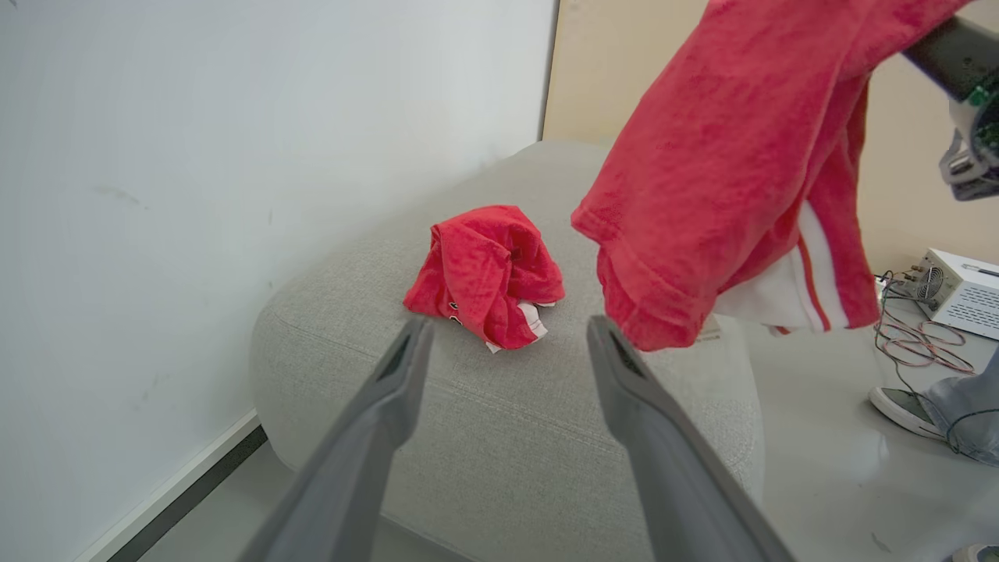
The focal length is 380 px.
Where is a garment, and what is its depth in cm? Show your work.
Pixel: (490, 274)
Edges: (431, 242), (552, 303)
Apparent size = sqrt((552 - 431)^2 + (303 - 242)^2) = 136 px
Actual size: about 13.5 cm
Depth = focal length * actual size / apparent size = 380 * 13.5 / 136 = 37.7 cm
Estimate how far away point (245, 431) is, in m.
0.595
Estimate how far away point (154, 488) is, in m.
0.483
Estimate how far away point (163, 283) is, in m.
0.435
